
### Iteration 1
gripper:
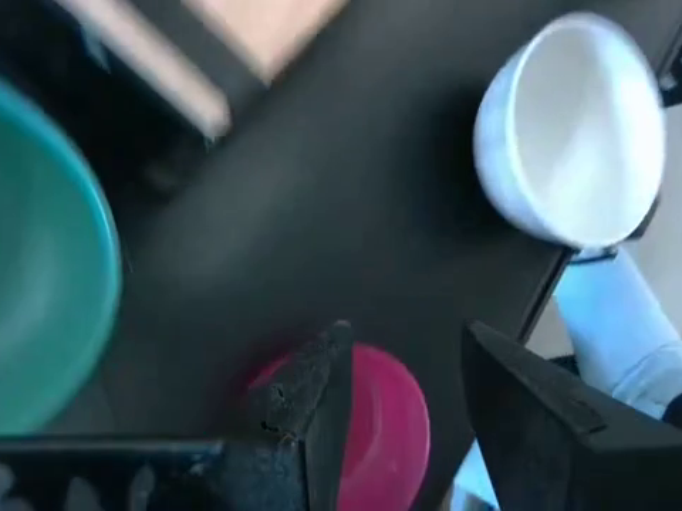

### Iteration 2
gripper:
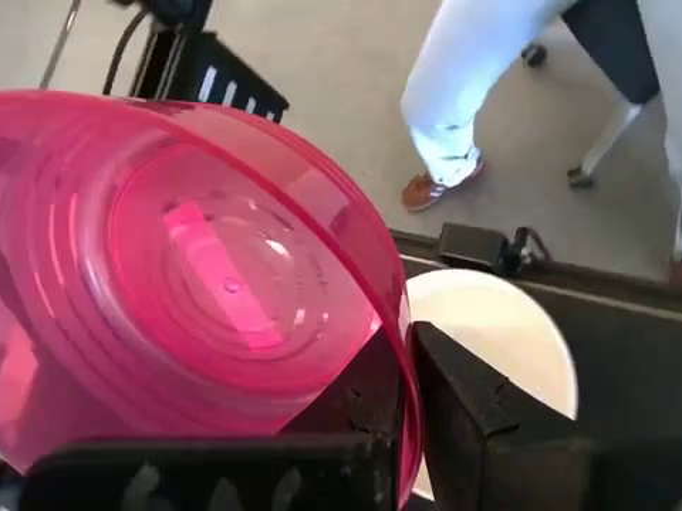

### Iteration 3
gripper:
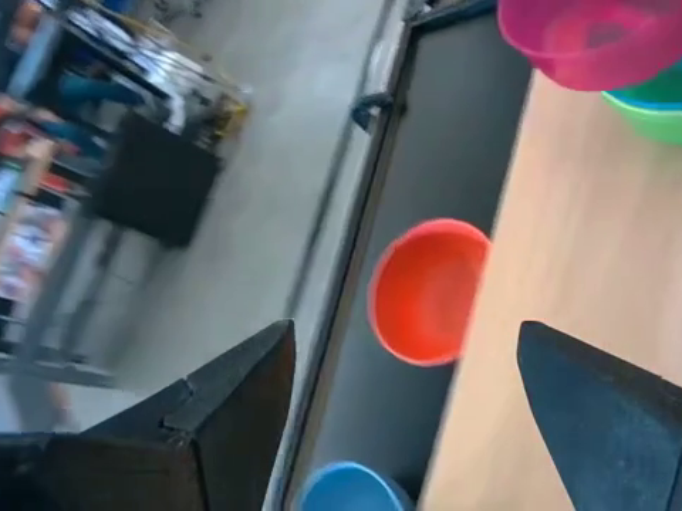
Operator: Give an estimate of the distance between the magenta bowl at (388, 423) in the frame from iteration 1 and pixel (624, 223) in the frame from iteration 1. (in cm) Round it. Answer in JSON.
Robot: {"answer_cm": 20}
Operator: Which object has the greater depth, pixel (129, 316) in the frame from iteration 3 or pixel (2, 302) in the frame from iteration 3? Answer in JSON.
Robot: {"answer": "pixel (129, 316) in the frame from iteration 3"}
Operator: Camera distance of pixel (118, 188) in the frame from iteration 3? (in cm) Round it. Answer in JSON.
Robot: {"answer_cm": 246}
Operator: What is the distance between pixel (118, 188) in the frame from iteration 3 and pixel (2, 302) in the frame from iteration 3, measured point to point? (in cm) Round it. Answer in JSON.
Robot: {"answer_cm": 81}
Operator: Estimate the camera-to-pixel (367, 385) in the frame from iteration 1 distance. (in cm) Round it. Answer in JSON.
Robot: {"answer_cm": 29}
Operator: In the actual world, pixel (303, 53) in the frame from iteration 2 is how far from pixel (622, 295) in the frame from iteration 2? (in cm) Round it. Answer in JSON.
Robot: {"answer_cm": 135}
